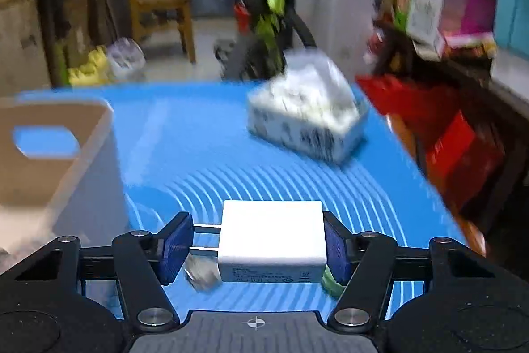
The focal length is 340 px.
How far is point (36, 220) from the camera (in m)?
0.285
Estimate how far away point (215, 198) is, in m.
0.333
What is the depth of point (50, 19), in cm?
102.7
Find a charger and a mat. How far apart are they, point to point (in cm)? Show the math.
Charger: pixel (272, 243), depth ≈ 12.1 cm
Mat: pixel (190, 151), depth ≈ 40.6 cm
Gap in the image plane ≈ 9.2 cm
Depth gap = 40.6 − 12.1 = 28.5 cm
Total distance = √(gap in the image plane² + depth gap²) = √(9.2² + 28.5²) = 29.9 cm
